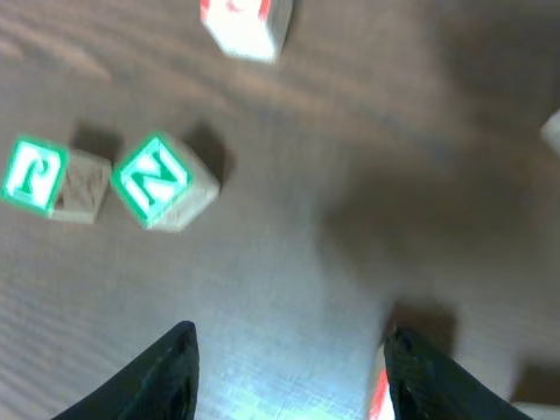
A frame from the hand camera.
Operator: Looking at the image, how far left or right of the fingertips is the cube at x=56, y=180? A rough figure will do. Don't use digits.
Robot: Left by ten centimetres
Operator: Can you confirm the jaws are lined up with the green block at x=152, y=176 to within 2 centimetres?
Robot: No
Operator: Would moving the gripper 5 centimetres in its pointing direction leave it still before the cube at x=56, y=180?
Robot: Yes
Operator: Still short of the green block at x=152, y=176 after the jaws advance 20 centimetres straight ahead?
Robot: No
